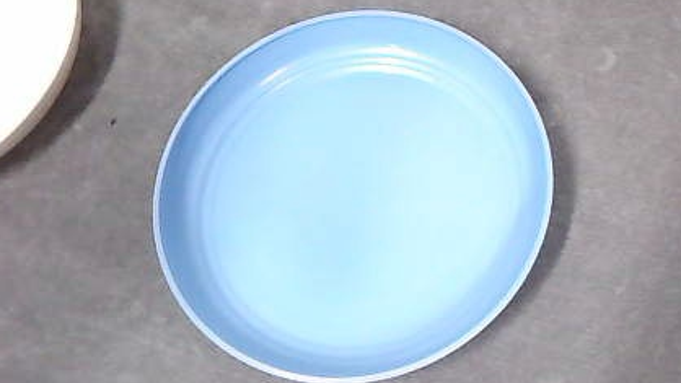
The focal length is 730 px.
Operator: Edge to edge, how wide is the blue plate seen at <355, 188>? (Unit: centimeters) A rough figure will do. Number only.
Robot: 20
Operator: What's the z-distance of the blue plate seen at <355, 188> from the camera? (Unit: centimeters) A rough figure will do. Number only.
Robot: 38
